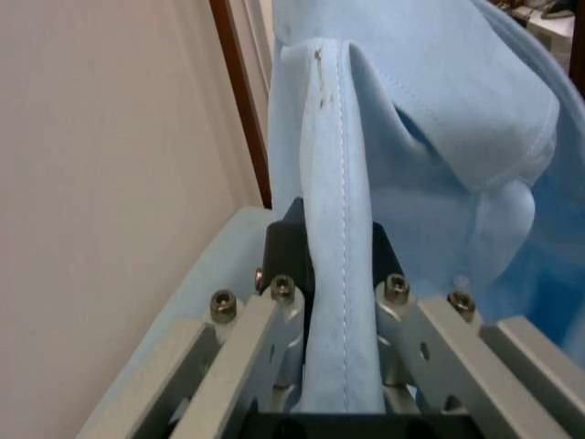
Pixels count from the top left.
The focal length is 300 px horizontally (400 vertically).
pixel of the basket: no basket in this image
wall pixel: (110, 183)
